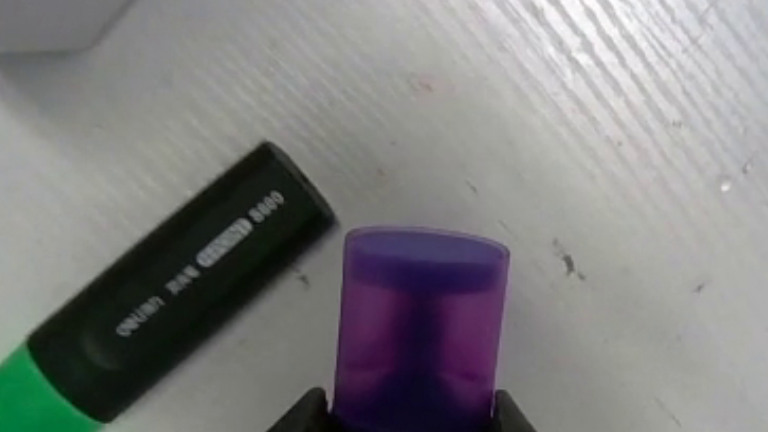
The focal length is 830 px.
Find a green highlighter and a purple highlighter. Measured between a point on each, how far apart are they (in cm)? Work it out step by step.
Green highlighter: pixel (187, 278), depth ≈ 18.1 cm
Purple highlighter: pixel (424, 293), depth ≈ 12.0 cm
Difference across the image ≈ 5.4 cm
Depth difference = 18.1 - 12.0 = 6.1 cm
Total distance = √(difference across the image² + depth difference²) = √(5.4² + 6.1²) = 8.1 cm
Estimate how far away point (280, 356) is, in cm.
19.9
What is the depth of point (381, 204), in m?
0.188
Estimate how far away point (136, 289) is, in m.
0.181
